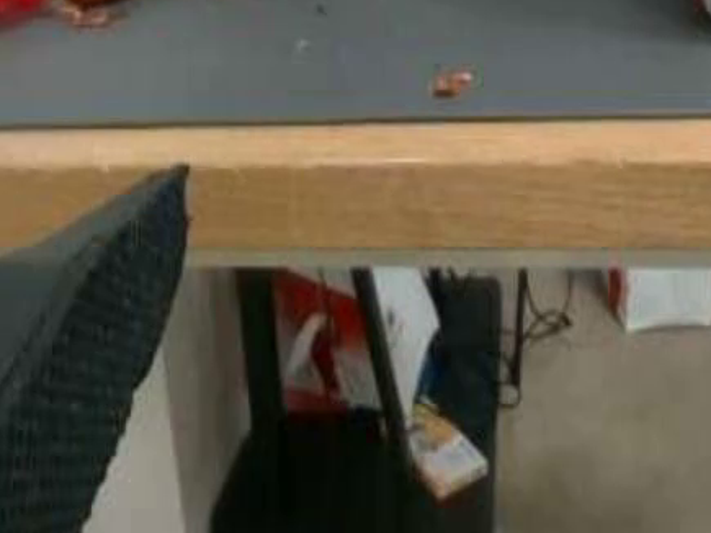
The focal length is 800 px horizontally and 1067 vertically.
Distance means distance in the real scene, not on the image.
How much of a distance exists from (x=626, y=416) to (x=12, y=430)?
1.51 m

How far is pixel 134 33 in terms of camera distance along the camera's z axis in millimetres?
433

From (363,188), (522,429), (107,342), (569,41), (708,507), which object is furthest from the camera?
(522,429)

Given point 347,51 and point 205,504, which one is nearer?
point 347,51

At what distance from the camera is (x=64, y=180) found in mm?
274

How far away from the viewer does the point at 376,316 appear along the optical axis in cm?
121.9

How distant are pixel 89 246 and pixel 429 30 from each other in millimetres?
299

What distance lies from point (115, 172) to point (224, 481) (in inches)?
43.81

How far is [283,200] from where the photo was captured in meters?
0.26

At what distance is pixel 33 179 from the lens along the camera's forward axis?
0.28 metres

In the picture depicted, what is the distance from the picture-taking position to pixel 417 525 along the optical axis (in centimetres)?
123.0

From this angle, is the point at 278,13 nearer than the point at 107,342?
No

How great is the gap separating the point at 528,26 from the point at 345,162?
16.0 centimetres

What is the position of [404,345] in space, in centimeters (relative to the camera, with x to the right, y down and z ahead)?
(8.8, 9.8, 135.2)

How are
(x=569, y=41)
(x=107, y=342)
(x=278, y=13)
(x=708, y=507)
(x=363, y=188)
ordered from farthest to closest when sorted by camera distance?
1. (x=708, y=507)
2. (x=278, y=13)
3. (x=569, y=41)
4. (x=363, y=188)
5. (x=107, y=342)

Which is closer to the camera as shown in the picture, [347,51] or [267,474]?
[347,51]

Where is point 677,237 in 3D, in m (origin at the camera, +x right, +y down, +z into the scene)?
(0.097, -0.006, 0.228)

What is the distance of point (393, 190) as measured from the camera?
9.70 inches

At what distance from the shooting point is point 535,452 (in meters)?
1.43

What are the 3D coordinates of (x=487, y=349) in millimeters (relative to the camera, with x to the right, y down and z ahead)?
(262, 119, 1542)

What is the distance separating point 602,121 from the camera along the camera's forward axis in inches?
10.03

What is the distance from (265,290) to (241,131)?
39.35 inches

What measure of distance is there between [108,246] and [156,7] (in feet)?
1.38
